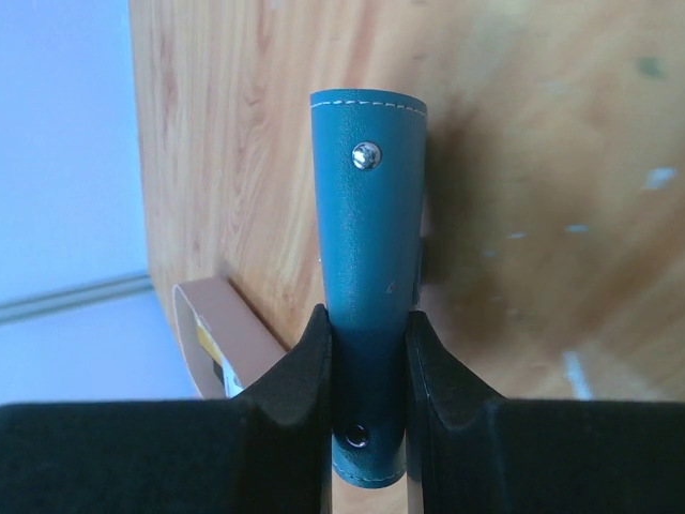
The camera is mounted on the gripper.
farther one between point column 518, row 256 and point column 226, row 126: Point column 226, row 126.
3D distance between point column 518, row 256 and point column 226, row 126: 27.0 cm.
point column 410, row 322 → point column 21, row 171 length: 68.8 cm.
